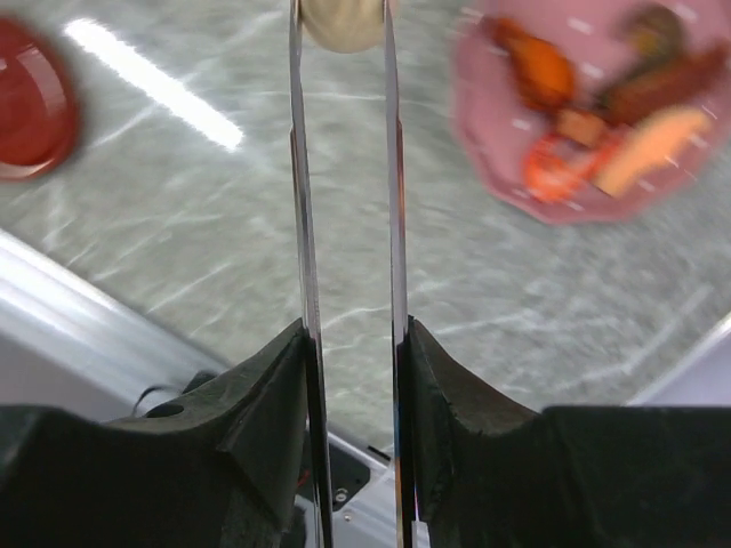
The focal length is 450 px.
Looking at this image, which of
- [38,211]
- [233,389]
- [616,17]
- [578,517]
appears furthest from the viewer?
[38,211]

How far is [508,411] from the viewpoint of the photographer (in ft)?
0.243

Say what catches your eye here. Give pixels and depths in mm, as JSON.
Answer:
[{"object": "red lid", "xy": [29, 96], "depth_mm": 315}, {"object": "pink plate", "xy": [503, 126], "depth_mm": 315}]

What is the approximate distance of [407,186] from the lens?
0.342 meters

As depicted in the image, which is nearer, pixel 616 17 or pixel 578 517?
pixel 578 517

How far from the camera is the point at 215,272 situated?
374 mm

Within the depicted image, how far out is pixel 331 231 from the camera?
35.8 cm

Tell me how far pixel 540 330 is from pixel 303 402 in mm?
308

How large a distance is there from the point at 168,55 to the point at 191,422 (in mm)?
323

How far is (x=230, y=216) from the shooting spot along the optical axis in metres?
0.355

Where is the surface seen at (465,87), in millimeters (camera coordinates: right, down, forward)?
(62, -124, 301)

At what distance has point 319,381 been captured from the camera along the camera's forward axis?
13.7 centimetres

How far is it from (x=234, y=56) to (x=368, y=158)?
11.6 centimetres

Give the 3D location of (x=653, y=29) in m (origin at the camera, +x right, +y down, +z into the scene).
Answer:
(0.179, -0.155, 0.284)

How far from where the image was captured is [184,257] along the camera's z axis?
37.0 cm

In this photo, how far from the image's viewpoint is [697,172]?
33.3 centimetres

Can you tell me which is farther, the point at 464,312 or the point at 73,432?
the point at 464,312

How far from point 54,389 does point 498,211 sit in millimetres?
440
